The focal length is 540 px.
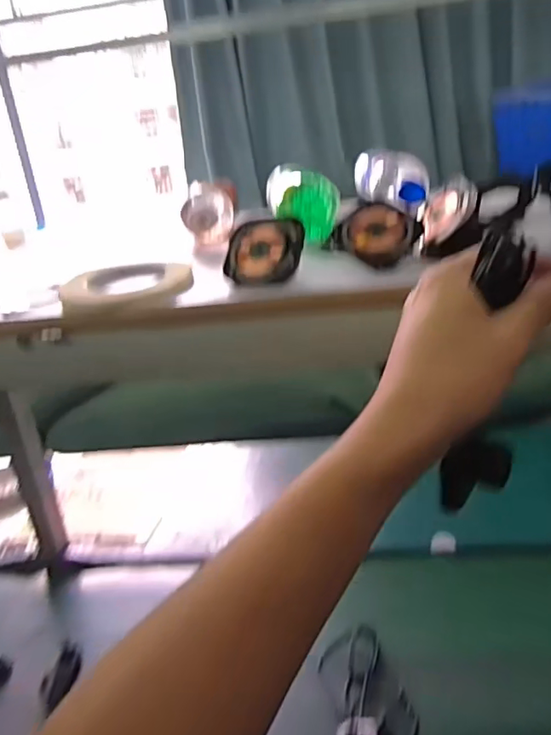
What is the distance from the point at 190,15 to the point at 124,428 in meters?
2.04

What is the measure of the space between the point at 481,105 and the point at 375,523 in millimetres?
2652

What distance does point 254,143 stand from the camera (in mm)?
2571

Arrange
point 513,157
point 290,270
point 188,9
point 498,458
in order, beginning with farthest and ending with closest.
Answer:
point 188,9
point 513,157
point 290,270
point 498,458

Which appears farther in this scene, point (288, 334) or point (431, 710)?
point (288, 334)

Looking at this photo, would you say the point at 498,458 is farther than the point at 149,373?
No

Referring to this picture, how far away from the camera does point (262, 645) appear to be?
0.807ft

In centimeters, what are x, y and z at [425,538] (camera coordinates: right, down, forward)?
(25.1, 27.1, 92.8)

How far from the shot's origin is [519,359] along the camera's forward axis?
0.24 m

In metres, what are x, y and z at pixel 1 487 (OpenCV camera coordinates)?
(-0.629, 0.258, 1.397)

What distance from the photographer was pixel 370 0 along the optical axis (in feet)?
7.32

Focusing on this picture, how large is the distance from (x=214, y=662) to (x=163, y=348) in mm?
1015

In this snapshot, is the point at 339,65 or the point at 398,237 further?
the point at 339,65

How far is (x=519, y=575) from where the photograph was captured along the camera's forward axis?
88.3 cm

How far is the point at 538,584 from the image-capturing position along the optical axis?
86.1 cm

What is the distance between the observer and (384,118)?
246.9cm

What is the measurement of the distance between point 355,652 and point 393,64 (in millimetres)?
2455

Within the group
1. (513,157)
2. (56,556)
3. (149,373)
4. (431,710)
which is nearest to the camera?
(431,710)

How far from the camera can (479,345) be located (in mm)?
245

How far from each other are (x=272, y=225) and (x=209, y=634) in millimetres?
258

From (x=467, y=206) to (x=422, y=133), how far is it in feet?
8.04

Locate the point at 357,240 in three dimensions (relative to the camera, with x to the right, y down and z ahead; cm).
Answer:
(6.2, -9.8, 39.3)

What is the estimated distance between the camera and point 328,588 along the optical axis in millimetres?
257
